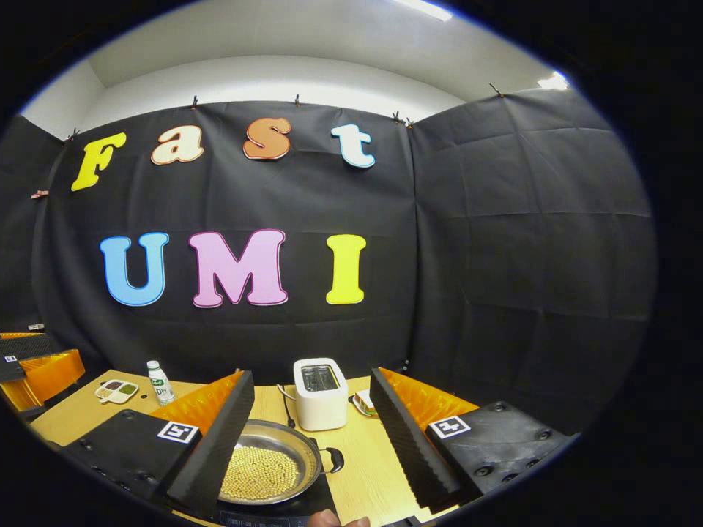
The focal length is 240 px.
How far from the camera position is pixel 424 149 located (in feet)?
3.818

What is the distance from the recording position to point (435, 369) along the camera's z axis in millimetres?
943

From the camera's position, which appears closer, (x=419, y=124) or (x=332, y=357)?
(x=332, y=357)

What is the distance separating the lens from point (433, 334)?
39.53 inches

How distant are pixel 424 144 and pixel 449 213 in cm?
52.9

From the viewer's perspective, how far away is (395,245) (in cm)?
108.6

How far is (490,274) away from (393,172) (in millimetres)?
736

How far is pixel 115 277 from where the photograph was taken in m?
0.575

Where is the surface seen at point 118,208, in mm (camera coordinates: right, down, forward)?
(-945, -282, 576)

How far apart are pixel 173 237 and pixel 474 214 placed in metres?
1.285

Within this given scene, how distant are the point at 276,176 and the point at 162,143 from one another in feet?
2.001

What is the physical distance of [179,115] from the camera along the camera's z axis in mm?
701

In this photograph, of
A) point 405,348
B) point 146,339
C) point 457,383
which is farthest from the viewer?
point 405,348

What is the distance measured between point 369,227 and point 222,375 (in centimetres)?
97.9

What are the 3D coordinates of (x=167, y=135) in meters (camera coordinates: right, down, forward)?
(-0.821, -0.714, 0.682)

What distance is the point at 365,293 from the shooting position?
1.014 m

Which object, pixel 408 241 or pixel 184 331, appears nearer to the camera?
pixel 184 331

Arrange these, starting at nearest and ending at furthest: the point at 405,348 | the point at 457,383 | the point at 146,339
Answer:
the point at 146,339, the point at 457,383, the point at 405,348

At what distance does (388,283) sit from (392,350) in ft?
1.203

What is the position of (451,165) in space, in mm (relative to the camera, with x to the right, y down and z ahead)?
(536, -559, 1031)

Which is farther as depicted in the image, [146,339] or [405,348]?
[405,348]

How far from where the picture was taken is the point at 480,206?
0.908m

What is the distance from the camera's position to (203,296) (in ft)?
2.514
